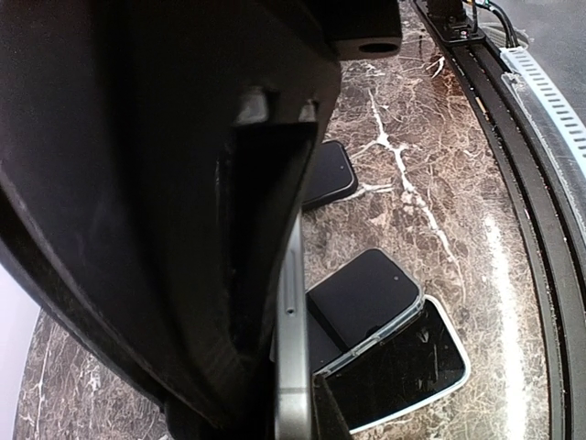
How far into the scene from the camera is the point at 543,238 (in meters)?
0.199

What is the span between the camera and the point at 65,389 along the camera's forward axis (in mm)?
317

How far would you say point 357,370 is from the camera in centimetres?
20.3

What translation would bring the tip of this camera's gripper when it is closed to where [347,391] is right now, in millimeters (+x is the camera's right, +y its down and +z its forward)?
(41, 66, 105)

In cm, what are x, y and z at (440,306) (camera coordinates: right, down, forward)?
(11.2, 6.2, 20.2)

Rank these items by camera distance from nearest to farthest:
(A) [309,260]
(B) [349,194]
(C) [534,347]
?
(C) [534,347] → (A) [309,260] → (B) [349,194]

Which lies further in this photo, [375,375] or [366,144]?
[366,144]

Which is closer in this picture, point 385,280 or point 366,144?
point 385,280

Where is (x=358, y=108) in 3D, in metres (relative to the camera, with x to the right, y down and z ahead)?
(0.091, -0.141, 0.371)

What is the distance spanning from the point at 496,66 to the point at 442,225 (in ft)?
0.856

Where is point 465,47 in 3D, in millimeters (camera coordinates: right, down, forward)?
(264, -255, 361)

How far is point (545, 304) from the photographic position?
0.175 metres

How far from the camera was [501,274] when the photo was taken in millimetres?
204

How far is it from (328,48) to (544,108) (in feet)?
1.172

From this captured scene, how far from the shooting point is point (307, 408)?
0.057 meters

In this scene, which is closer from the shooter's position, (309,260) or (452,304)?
(452,304)

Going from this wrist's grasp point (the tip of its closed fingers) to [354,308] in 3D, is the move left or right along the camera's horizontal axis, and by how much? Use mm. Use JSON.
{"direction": "right", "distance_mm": 49}

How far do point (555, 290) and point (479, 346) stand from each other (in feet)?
0.262

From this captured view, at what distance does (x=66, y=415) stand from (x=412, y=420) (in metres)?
0.417

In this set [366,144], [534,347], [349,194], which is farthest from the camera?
[366,144]

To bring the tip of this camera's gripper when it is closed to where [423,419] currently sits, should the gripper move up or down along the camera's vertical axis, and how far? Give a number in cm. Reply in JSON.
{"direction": "down", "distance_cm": 8.4}

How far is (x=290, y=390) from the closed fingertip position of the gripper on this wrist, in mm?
38

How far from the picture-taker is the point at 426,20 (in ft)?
1.423

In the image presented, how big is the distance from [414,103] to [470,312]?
250 mm

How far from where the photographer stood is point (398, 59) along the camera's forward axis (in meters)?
0.398

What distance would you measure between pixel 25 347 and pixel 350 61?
2.494ft

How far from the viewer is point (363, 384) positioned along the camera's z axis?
196 mm
